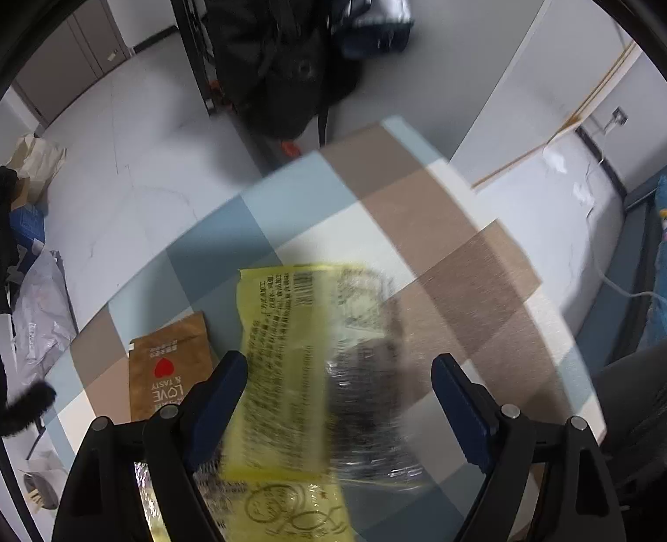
[INFO] the spot at pixel <162, 197> depth (from camera) (cm): 64
[INFO] the spot at pixel <213, 253> distance from viewpoint (cm): 16
[INFO] closer one (the spot at pixel <386, 411>, the spot at pixel <502, 89>): spot at pixel <386, 411>
[INFO] deeper of the spot at pixel <510, 273> and the spot at pixel <440, 360>: spot at pixel <510, 273>
[INFO] the spot at pixel <242, 484> z distance from camera (cm): 10
